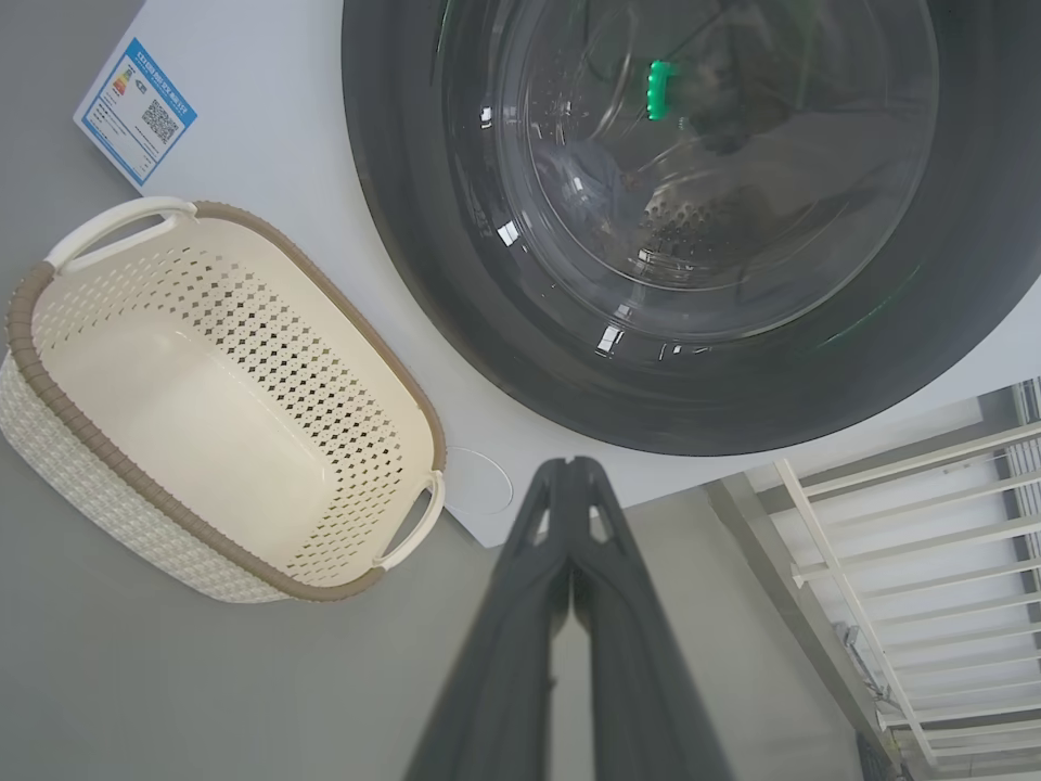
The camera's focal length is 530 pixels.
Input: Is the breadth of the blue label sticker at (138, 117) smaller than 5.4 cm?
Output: no
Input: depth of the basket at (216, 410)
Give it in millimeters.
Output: The camera is 471 mm from the basket at (216, 410).
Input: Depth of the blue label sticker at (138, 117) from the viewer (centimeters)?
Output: 41 cm, roughly.
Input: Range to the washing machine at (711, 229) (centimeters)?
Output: Close to 41 cm.
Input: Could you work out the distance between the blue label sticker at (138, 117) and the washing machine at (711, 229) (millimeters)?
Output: About 472 mm, straight-line.
